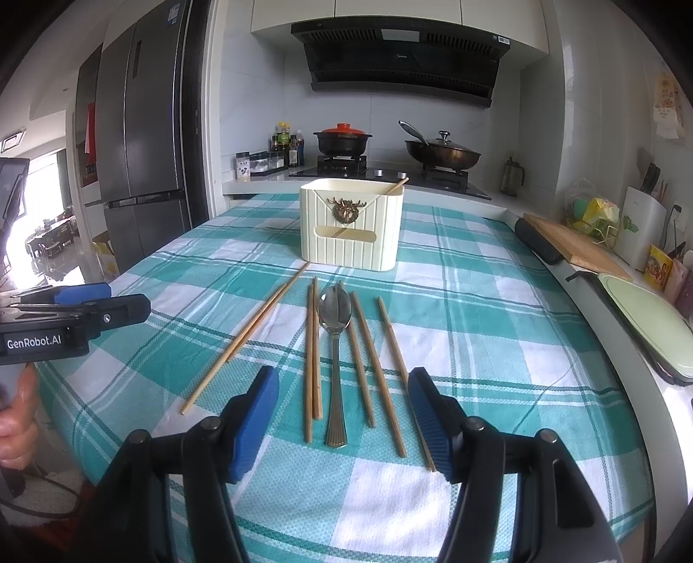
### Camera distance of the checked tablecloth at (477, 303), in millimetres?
355 millimeters

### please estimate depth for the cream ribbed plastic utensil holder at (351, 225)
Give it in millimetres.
392 millimeters

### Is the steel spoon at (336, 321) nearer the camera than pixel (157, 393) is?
No

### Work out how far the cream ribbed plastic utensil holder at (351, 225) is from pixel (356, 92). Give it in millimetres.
1167 millimeters

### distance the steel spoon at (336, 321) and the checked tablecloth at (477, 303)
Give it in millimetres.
211 millimeters

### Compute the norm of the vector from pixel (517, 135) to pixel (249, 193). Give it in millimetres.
1325 millimeters

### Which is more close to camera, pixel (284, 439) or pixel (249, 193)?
Pixel (284, 439)

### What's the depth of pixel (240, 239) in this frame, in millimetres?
531 millimeters

